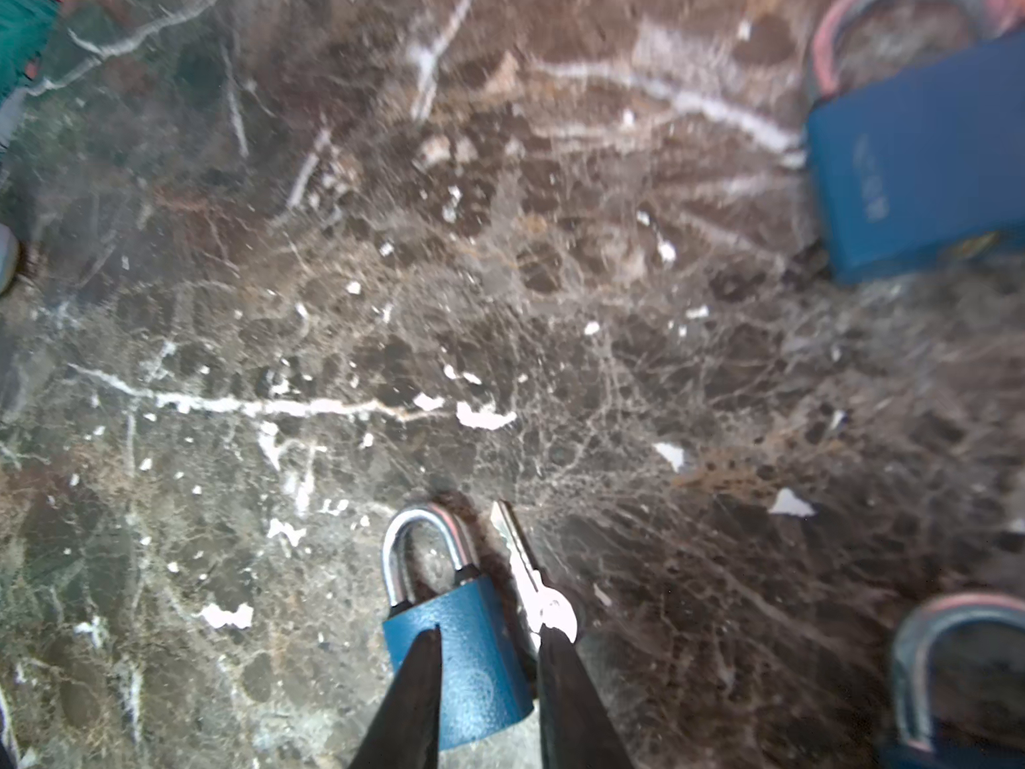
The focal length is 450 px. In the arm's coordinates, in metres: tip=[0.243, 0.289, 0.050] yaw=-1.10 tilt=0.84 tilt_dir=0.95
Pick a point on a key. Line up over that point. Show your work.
Key: at (536, 583)
Spot straight below the gripper: (541, 617)
Gap right in the image ≈ -0.001 m
Gap up in the image ≈ 0.009 m
Image right, in the arm's axes = (cos(yaw), sin(yaw)) = (cos(-1.10), sin(-1.10)) = (0.454, -0.891)
Image up, in the arm's axes = (-sin(yaw), cos(yaw)) = (0.891, 0.454)
Move = gap right × image right + gap up × image up = -0.001 × (0.454, -0.891) + 0.009 × (0.891, 0.454) = (0.008, 0.005) m
Goal = tip + move = (0.243, 0.289) + (0.008, 0.005) = (0.251, 0.294) m
Distance to move = √(0.008² + 0.005²) = 0.009 m
Lined up before the move (within 0.02 m)? 0.009 < 0.02, so yes
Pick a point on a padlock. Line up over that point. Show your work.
Padlock: at (460, 612)
Spot straight below the gripper: (541, 617)
Gap right in the image ≈ -0.019 m
Gap up in the image ≈ 0.003 m
Image right, in the arm's axes = (cos(yaw), sin(yaw)) = (cos(-1.10), sin(-1.10)) = (0.454, -0.891)
Image up, in the arm's axes = (-sin(yaw), cos(yaw)) = (0.891, 0.454)
Move = gap right × image right + gap up × image up = -0.019 × (0.454, -0.891) + 0.003 × (0.891, 0.454) = (-0.006, 0.018) m
Goal = tip + move = (0.243, 0.289) + (-0.006, 0.018) = (0.237, 0.307) m
Distance to move = √((-0.006)² + 0.018²) = 0.019 m
Lined up before the move (within 0.02 m)? 0.019 < 0.02, so yes
